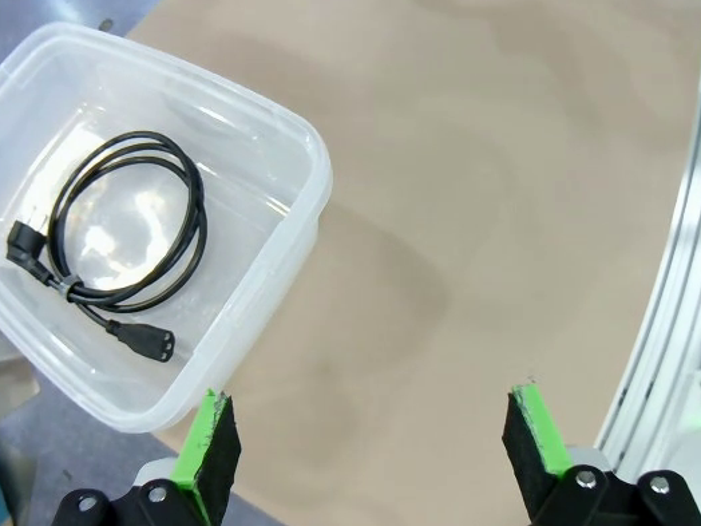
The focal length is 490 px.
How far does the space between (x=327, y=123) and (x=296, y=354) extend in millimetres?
200

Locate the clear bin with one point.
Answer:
(311, 206)

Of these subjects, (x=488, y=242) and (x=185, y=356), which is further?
(x=488, y=242)

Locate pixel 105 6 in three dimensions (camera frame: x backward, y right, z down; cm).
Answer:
(-174.3, -109.4, -113.5)

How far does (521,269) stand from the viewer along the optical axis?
0.363m

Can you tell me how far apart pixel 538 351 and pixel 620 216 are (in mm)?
144

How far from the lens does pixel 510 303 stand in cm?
35.5

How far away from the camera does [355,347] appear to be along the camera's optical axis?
1.152 feet

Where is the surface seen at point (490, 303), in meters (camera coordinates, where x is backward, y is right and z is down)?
(-0.356, 0.106, 0.030)

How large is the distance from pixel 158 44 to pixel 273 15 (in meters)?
0.129

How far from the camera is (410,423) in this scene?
33.1 centimetres

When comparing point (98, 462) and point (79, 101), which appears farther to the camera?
point (98, 462)

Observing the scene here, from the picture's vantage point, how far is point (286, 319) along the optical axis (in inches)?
14.20

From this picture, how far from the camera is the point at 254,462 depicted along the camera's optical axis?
0.328m

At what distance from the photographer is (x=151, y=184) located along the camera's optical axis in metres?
0.390

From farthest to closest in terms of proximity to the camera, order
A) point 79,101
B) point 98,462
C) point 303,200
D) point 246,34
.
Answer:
point 98,462 → point 246,34 → point 79,101 → point 303,200

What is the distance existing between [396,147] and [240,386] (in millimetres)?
231

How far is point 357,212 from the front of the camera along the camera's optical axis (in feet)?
1.263
